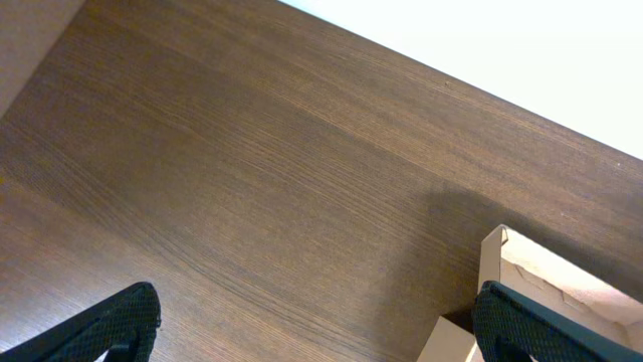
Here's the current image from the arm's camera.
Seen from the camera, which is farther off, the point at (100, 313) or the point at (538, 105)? point at (538, 105)
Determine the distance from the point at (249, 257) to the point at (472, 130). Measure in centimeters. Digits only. 36.4
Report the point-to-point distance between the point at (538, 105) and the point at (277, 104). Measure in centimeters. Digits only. 37.4
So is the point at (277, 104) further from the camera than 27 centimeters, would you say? yep
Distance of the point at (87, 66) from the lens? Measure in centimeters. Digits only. 49.7
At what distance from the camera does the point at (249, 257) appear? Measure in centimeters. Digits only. 43.9
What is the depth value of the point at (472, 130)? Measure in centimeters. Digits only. 47.2
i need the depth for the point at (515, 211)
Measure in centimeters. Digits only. 44.9
